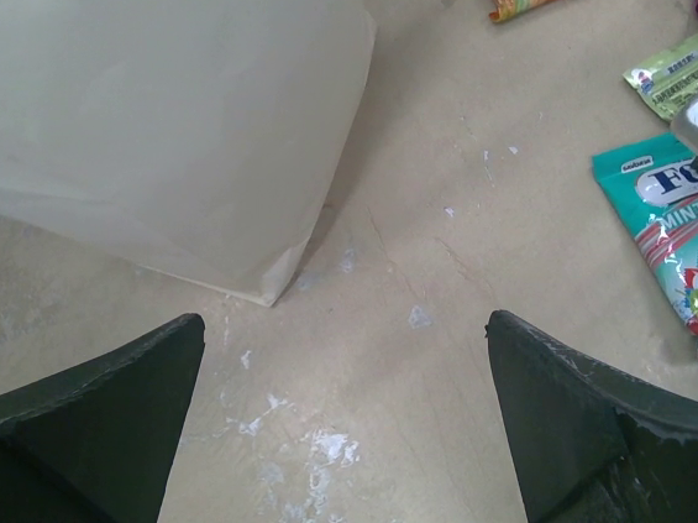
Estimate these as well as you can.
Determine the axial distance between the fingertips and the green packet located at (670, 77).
~0.262 meters

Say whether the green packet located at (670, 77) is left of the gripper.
No

